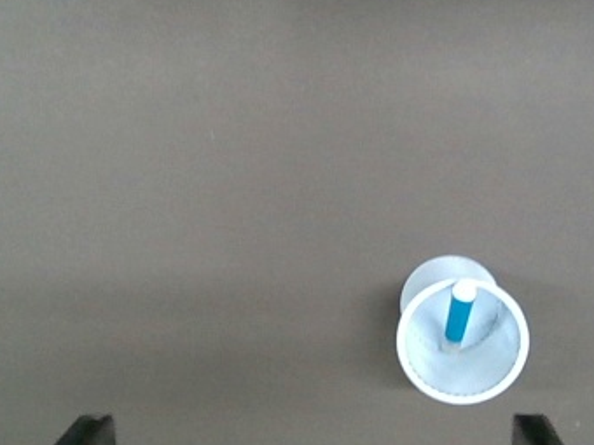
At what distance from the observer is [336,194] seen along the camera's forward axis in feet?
1.83

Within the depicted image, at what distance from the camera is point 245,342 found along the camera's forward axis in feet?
1.93

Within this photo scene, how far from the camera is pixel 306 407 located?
0.59m

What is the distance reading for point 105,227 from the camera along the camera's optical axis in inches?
23.13

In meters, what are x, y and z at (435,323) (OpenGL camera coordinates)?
(0.115, -0.083, -0.553)

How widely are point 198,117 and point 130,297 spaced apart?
166 millimetres

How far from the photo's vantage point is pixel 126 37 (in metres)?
0.56

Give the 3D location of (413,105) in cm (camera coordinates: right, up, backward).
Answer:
(9.4, 9.4, -53.8)

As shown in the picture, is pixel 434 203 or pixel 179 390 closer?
pixel 434 203

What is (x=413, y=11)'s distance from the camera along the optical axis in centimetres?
52.6

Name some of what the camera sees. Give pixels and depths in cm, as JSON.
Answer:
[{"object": "marker", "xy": [456, 309], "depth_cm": 47.6}]

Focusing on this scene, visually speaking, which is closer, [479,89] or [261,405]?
[479,89]

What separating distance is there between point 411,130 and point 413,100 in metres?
0.02

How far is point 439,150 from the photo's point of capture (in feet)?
1.77

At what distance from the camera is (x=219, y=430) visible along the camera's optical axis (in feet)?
1.98

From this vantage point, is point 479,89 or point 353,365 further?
point 353,365

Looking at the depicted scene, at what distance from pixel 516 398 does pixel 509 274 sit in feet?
0.35

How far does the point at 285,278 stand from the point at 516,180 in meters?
0.21
